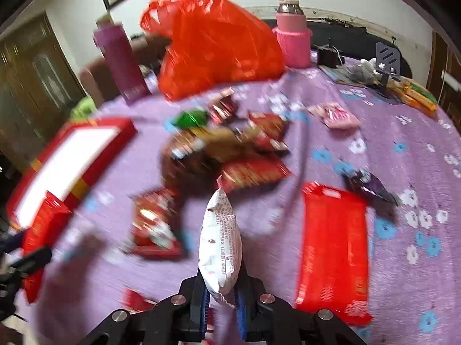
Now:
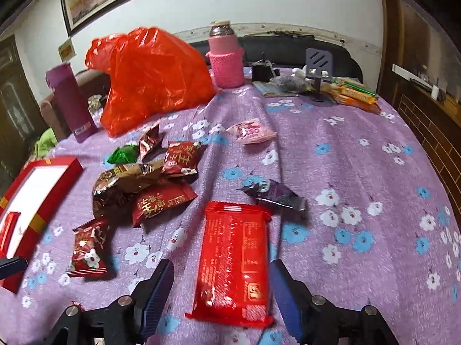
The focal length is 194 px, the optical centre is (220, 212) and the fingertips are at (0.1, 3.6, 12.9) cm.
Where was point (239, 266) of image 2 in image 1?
[345, 257]
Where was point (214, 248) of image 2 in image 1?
[318, 235]
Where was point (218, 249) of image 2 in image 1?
[322, 236]
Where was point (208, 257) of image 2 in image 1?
[313, 244]
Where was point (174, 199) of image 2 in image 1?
[269, 173]
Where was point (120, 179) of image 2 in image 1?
[210, 142]
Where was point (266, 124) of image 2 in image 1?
[348, 110]
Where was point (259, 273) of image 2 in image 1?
[363, 267]
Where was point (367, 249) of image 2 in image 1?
[436, 255]
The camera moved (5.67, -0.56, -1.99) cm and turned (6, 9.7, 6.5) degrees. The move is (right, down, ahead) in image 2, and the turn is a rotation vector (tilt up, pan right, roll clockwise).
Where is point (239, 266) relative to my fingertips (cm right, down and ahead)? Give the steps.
Same point in image 1: (345, 257)
Lens distortion: too large to triangulate
Estimated depth ≈ 14.2 cm
Right of the camera = (x − centre x) × depth / focal length = (239 − 220) × 14.2 / 194 = 1.4 cm
Down from the camera = (y − centre y) × depth / focal length = (266 − 212) × 14.2 / 194 = 4.0 cm
From the fingertips = (right, down, depth) − fingertips = (1.4, 4.0, 14.2) − (0.1, 3.6, 12.9) = (1.3, 0.4, 1.3) cm
Is that point where the fingertips would close? maybe
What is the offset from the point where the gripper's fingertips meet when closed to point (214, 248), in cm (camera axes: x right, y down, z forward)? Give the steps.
Same point in image 1: (318, 235)
Lens distortion: too large to triangulate
Estimated depth ≈ 15.4 cm
Right of the camera = (x − centre x) × depth / focal length = (214 − 220) × 15.4 / 194 = -0.5 cm
Down from the camera = (y − centre y) × depth / focal length = (248 − 212) × 15.4 / 194 = 2.9 cm
From the fingertips = (right, down, depth) − fingertips = (-0.5, 2.9, 15.4) − (0.1, 3.6, 12.9) = (-0.6, -0.7, 2.5) cm
Is that point where the fingertips would close? no
